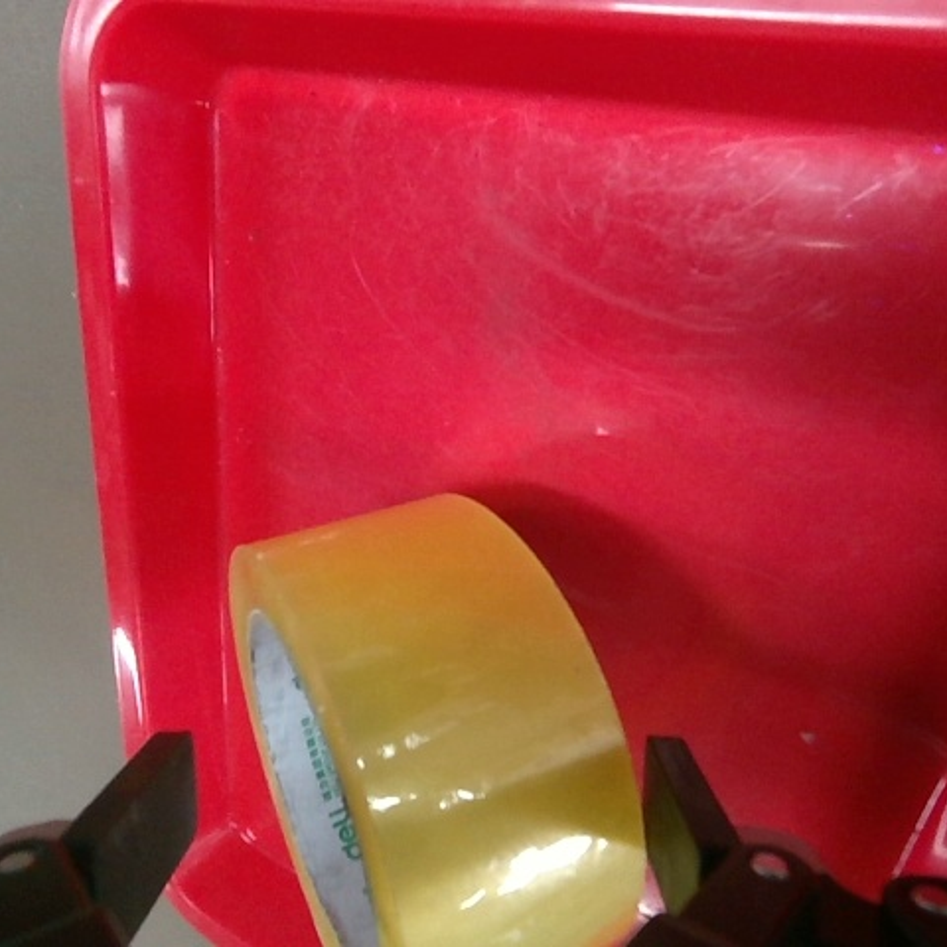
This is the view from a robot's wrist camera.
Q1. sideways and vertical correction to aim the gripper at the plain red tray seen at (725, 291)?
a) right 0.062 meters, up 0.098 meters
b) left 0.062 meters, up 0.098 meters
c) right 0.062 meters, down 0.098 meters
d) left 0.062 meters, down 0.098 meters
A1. a

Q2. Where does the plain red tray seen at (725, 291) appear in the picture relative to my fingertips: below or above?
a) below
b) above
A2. b

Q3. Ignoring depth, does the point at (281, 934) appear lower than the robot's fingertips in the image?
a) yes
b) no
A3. a

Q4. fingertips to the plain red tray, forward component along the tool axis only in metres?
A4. 0.005 meters

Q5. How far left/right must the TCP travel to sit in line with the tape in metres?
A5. right 0.005 meters

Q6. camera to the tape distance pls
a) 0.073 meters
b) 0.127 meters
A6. b

